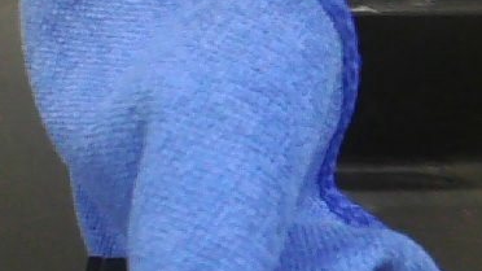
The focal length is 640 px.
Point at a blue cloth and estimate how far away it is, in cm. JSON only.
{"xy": [192, 56], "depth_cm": 10.2}
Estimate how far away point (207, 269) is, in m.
0.089
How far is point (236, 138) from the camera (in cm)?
9.6
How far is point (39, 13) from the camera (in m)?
0.112
